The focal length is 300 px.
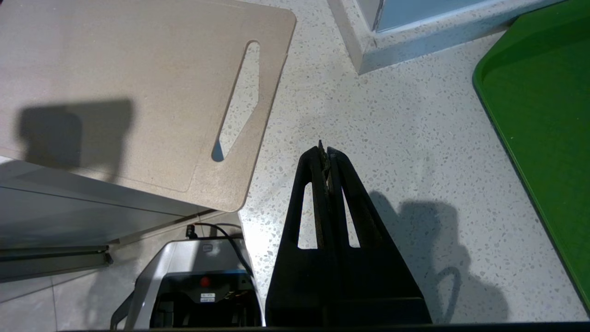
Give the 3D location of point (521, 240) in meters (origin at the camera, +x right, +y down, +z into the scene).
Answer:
(0.208, 0.067, 0.271)

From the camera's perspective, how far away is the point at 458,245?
0.898 ft

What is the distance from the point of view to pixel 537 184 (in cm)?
27.8

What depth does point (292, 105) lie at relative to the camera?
0.314m

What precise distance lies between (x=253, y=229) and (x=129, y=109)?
0.581 ft

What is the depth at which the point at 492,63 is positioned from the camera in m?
0.297

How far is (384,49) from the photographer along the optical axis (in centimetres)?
28.5

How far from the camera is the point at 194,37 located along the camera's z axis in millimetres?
327

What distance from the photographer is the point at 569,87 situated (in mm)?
295

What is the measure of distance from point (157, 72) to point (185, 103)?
0.182 feet

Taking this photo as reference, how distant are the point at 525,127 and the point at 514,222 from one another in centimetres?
9.5

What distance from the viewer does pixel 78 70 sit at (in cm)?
32.5

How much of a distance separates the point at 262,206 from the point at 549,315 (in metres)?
0.271

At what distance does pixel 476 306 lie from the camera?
0.854ft

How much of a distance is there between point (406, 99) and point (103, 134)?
1.016ft

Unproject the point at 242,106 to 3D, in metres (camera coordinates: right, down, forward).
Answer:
(-0.057, -0.064, 0.313)

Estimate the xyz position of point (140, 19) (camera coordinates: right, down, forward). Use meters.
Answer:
(-0.175, -0.166, 0.331)

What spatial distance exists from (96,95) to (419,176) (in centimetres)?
34.2
